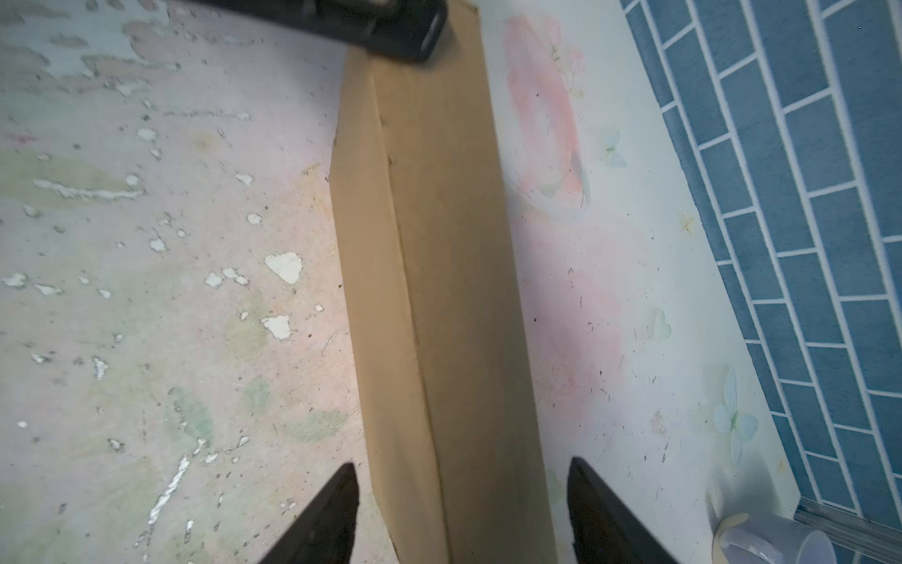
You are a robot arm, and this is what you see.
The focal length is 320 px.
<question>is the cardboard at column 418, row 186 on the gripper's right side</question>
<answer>No</answer>
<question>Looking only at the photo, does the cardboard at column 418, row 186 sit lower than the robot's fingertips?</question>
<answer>No.</answer>
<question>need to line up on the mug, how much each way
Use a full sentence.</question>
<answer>The alignment correction needed for the mug in the gripper's own frame is 12.0 inches to the right and 10.1 inches down.</answer>
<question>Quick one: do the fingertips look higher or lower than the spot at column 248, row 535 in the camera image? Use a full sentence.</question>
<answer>In the camera image, the fingertips appear higher than the spot at column 248, row 535.</answer>
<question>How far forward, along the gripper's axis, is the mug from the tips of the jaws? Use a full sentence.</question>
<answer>Along the gripper's pointing direction, the mug lies ahead of the fingertips by 4.6 inches.</answer>
